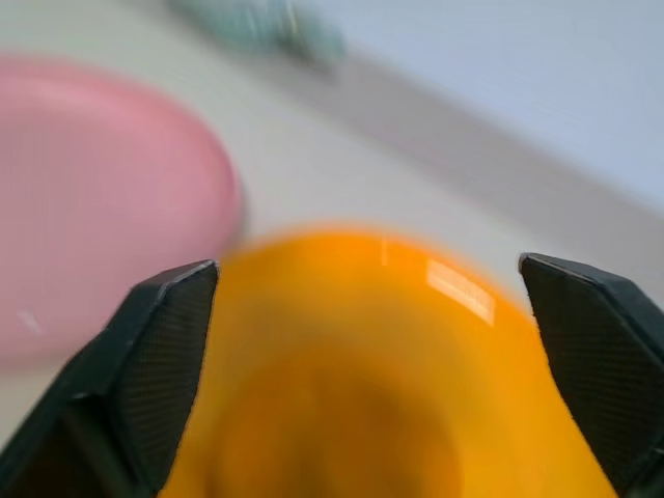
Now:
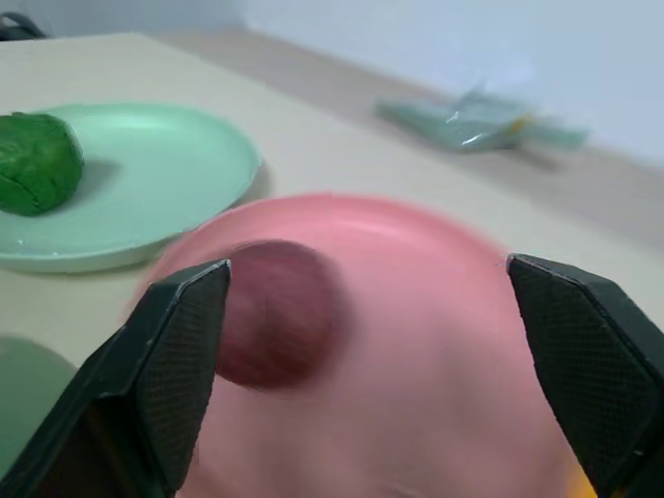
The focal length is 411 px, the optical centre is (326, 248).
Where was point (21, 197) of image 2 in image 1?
out of view
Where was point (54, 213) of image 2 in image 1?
out of view
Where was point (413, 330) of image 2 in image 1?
[126, 231]
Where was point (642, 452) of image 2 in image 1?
on the gripper
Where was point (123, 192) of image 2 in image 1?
out of view
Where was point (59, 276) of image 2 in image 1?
out of view
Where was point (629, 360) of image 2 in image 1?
on the gripper
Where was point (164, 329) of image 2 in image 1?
on the gripper
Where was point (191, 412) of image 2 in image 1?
on the gripper
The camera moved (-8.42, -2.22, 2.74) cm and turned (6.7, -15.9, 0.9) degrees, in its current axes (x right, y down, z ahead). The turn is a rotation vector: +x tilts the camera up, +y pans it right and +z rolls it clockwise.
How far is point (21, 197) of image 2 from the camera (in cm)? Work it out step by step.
Match in image 1: out of view, so can't triangulate
Depth by eye ≈ 23.0 cm
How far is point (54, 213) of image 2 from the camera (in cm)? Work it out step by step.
Match in image 1: out of view, so can't triangulate
Depth by eye ≈ 24.9 cm
